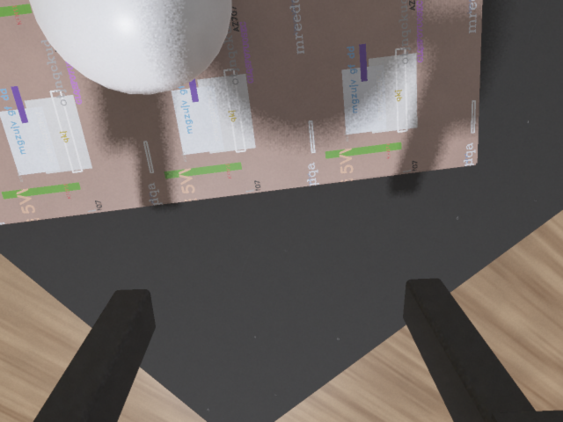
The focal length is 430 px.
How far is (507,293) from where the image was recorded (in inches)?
8.14

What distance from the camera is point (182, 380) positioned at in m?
0.210

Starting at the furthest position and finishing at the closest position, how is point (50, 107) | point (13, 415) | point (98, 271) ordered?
point (13, 415) → point (98, 271) → point (50, 107)

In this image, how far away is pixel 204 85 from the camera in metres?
0.157

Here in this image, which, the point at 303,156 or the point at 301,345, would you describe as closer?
the point at 303,156

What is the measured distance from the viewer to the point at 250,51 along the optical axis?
15.4 centimetres

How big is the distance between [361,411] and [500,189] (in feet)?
0.434

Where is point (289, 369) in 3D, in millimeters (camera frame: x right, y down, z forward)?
(4, 78, 211)

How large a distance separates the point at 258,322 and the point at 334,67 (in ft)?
0.388

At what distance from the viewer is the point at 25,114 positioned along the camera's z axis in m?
0.156

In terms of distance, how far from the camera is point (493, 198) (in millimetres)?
188

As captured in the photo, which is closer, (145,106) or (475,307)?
(145,106)

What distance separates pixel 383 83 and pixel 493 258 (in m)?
0.099

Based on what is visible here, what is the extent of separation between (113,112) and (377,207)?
0.113 meters

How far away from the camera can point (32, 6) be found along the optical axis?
0.354 feet

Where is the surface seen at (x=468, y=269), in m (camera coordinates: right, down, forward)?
(0.087, 0.027, 0.199)

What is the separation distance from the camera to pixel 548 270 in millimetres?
204
